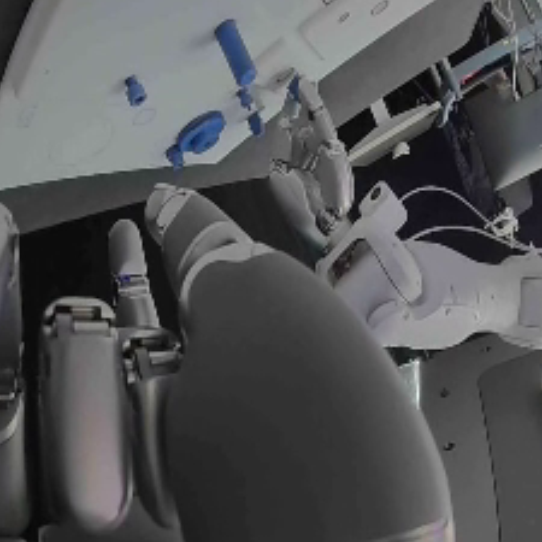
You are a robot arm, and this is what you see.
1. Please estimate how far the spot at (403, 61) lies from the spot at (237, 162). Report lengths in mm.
about 365 millimeters
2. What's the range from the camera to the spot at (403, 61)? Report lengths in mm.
about 559 millimeters
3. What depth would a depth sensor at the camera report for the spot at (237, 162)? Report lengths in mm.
about 632 millimeters
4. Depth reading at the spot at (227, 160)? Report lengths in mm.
about 589 millimeters
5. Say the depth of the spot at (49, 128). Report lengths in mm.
about 195 millimeters
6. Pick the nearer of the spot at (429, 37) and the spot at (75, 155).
the spot at (75, 155)
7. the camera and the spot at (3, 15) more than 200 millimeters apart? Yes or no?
no
